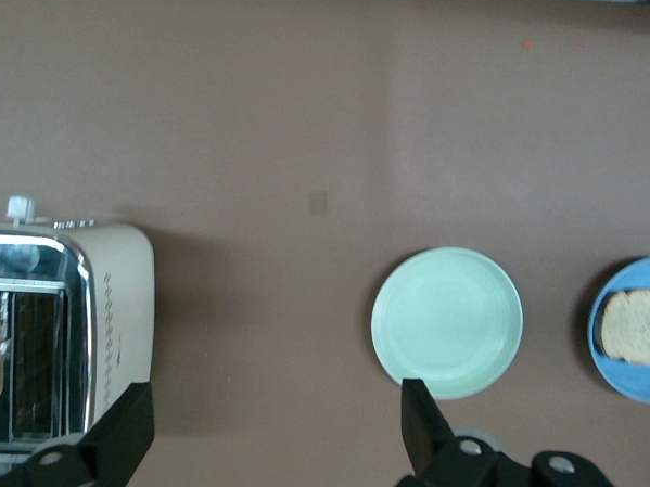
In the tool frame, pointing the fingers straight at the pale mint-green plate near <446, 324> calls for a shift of 19.6 cm right and 9.7 cm down.
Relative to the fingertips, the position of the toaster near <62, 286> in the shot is higher.
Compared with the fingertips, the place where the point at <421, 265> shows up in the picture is higher.
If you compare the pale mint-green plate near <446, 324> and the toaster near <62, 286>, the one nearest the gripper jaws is the toaster.
